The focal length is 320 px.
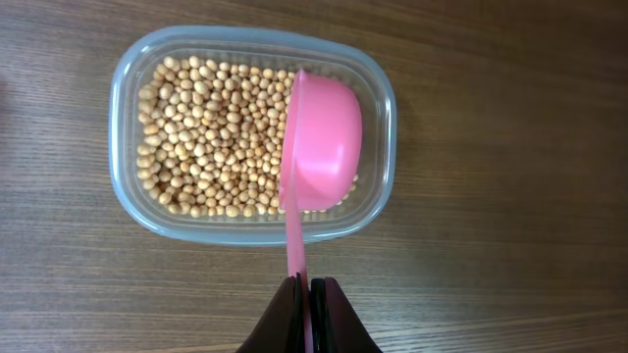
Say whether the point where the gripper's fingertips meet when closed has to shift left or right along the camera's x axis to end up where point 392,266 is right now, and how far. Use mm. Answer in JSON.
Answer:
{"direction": "right", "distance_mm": 73}

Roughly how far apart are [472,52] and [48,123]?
34.5 centimetres

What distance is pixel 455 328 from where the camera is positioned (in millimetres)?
299

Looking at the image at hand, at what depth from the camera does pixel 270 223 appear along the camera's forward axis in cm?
19.1

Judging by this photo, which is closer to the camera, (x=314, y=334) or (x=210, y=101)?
(x=314, y=334)

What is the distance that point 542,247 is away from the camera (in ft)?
1.043

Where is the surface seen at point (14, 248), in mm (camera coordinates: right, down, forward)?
(-202, 49, 215)

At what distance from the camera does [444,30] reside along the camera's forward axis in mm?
282

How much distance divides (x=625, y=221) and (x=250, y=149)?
0.407 meters

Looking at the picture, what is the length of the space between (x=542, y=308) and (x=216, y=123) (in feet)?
1.185

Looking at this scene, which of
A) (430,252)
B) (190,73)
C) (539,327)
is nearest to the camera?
(190,73)

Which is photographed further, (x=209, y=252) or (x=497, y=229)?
(x=497, y=229)

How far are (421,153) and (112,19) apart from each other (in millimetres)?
261

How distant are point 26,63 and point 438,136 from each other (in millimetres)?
316

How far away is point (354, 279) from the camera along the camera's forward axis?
0.273 meters

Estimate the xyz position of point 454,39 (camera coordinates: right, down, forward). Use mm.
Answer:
(130, -123, 284)

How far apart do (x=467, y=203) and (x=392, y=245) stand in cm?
8.4

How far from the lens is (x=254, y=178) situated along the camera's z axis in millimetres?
212

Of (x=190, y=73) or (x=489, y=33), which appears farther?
(x=489, y=33)

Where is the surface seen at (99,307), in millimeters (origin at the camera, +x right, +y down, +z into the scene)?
(-153, 95, 228)

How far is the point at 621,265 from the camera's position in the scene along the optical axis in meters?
0.343

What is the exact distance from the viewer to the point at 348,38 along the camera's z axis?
0.261m

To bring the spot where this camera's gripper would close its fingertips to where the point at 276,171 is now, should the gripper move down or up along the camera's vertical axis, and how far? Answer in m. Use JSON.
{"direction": "up", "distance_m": 0.038}

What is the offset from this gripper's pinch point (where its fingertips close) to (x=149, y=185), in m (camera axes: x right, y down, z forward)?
(-0.090, -0.029, 0.082)

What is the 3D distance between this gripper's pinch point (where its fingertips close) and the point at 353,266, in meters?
0.186

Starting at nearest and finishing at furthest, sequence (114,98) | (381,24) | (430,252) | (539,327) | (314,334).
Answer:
(314,334) → (114,98) → (381,24) → (430,252) → (539,327)

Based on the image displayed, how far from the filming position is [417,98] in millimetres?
279
